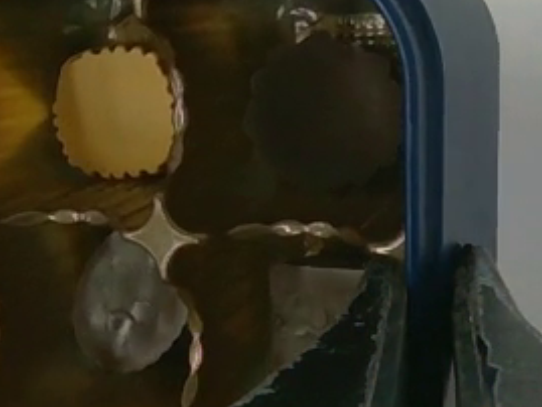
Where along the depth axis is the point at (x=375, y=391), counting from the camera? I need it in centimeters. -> The point at (x=375, y=391) sits 8.5 centimeters from the camera.
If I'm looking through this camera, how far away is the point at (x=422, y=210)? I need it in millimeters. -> The depth of the point at (x=422, y=210) is 120 millimeters.
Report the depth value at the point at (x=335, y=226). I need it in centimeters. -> Looking through the camera, the point at (x=335, y=226) is about 15.2 centimeters away.
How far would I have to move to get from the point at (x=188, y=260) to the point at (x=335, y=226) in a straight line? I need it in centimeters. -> The 3D distance between the point at (x=188, y=260) and the point at (x=335, y=226) comes to 2.6 centimeters.
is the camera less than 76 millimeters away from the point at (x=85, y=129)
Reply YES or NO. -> NO
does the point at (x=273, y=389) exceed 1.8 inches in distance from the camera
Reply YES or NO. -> YES
